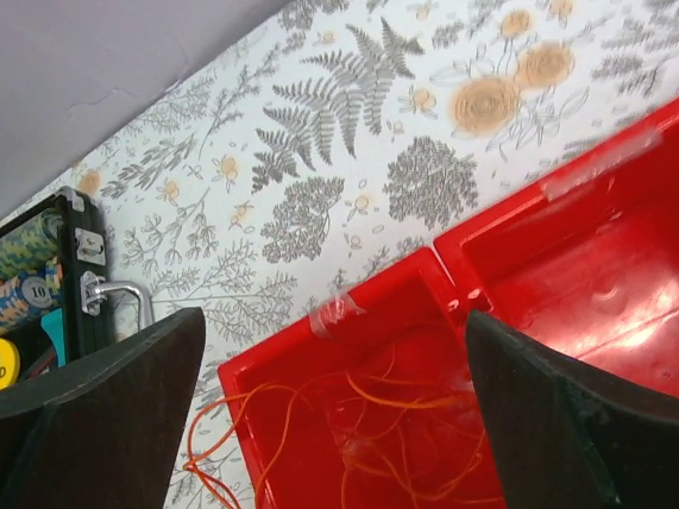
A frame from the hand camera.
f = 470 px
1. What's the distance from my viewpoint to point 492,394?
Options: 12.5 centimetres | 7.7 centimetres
12.5 centimetres
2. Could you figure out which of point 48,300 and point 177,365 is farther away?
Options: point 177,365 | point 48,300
point 48,300
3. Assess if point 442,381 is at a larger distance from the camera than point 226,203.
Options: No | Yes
No
